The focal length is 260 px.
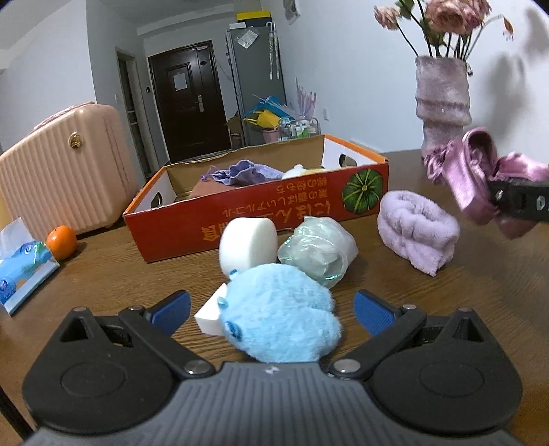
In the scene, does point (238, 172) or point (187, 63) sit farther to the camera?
point (187, 63)

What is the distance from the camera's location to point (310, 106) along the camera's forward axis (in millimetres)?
2023

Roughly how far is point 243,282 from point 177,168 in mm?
378

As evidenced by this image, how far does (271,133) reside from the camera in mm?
2496

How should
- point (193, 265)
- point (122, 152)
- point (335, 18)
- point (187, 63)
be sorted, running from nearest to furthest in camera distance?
point (193, 265), point (122, 152), point (335, 18), point (187, 63)

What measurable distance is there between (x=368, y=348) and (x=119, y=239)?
42.6 cm

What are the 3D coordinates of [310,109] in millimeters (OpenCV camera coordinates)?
(319, -1033, 2043)

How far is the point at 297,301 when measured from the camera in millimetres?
170

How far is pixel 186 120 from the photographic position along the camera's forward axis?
423.5 centimetres

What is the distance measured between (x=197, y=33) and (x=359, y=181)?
15.903ft

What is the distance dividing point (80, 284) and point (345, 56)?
153.6cm

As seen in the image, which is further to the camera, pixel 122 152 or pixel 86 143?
pixel 122 152

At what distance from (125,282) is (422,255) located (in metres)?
0.332

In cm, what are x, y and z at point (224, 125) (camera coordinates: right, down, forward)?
(-89.4, -191.8, 443.7)

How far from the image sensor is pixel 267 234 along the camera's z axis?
23.6 cm

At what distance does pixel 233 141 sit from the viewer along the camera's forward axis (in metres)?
4.443

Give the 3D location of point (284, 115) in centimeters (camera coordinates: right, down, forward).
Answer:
(11.1, -107.3, 225.8)

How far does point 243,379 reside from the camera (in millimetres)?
55

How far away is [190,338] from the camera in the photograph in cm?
19.5

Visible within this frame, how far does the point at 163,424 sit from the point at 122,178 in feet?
1.624

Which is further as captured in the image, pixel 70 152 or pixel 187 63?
pixel 187 63

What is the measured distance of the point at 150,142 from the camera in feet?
11.659

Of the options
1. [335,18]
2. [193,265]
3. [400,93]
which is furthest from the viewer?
[335,18]
